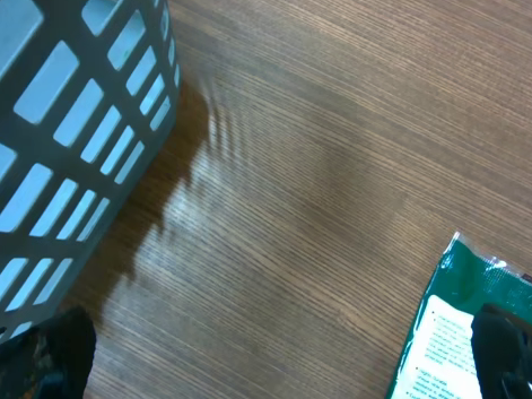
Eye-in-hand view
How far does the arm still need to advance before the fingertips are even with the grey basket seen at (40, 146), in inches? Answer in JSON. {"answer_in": 2.8}
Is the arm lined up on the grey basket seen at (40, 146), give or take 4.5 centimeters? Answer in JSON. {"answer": false}
